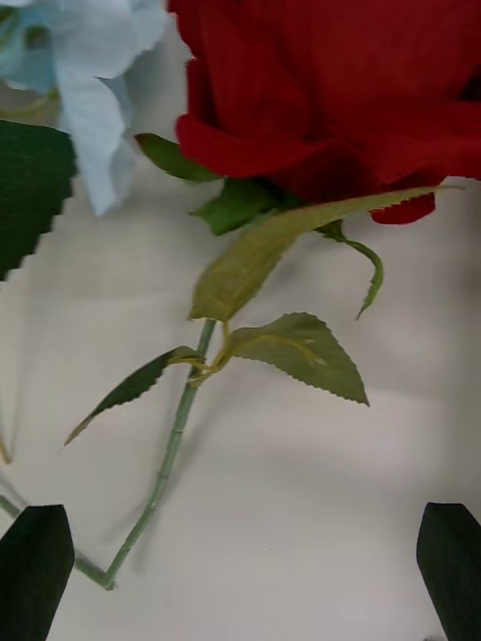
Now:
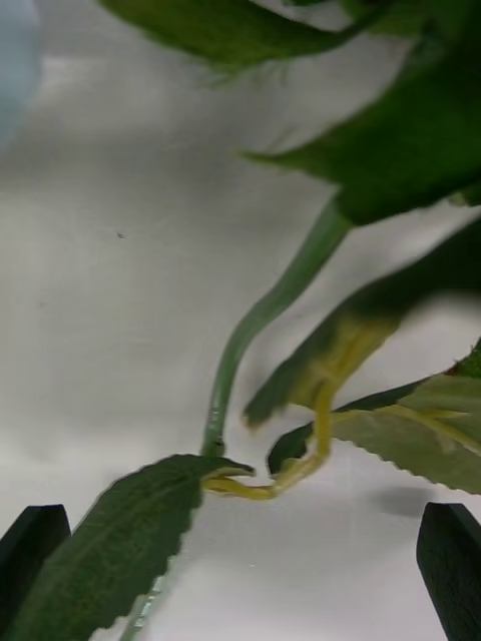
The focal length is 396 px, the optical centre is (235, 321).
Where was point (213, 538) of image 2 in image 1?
[201, 444]
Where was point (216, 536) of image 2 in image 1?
[203, 443]
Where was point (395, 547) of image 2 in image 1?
[314, 460]
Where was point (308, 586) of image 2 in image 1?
[260, 488]
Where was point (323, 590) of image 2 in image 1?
[270, 492]
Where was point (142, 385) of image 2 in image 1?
[165, 333]
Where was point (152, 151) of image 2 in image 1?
[180, 203]
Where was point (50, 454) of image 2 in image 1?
[108, 376]
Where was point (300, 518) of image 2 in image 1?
[254, 432]
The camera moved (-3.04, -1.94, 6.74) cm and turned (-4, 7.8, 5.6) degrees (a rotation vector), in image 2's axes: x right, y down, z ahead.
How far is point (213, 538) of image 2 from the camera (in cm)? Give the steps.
In image 1: (201, 444)
Lens distortion: small
Without the rotation = (201, 444) rotated by (4, -7.8, -5.6) degrees = (158, 422)
Parallax in y = 422 - 538 = -116 px
Pixels from centre = 422 - 321 = 101 px
Depth = (focal length * move down - pixels from centre * move ahead) / parallax = (396 * (-1.94) - 101 * 6.74) / (-116) = (-768.24 - 680.74) / (-116) = -1448.98 / (-116) = 12.5 cm
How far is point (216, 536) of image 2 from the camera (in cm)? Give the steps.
In image 1: (203, 443)
Lens distortion: small
Without the rotation = (203, 443) rotated by (4, -7.8, -5.6) degrees = (160, 420)
Parallax in y = 420 - 536 = -116 px
Pixels from centre = 420 - 321 = 99 px
Depth = (focal length * move down - pixels from centre * move ahead) / parallax = (396 * (-1.94) - 99 * 6.74) / (-116) = (-768.24 - 667.26) / (-116) = -1435.5 / (-116) = 12.4 cm
